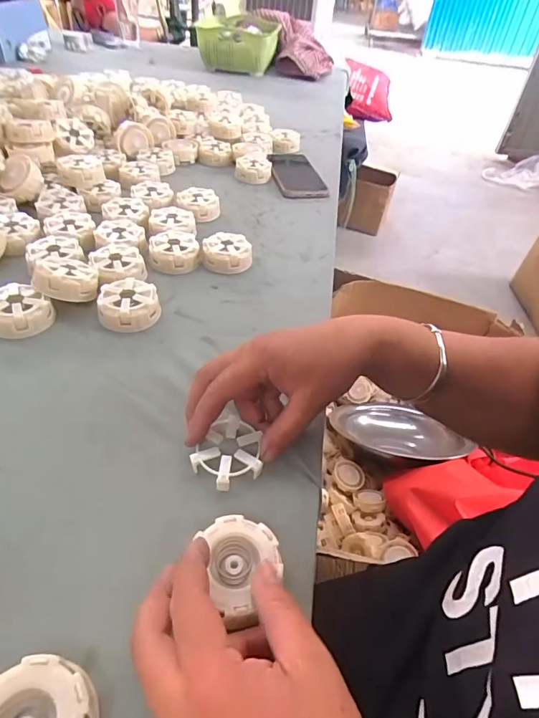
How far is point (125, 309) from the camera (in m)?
0.440
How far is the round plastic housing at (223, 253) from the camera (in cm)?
55.0
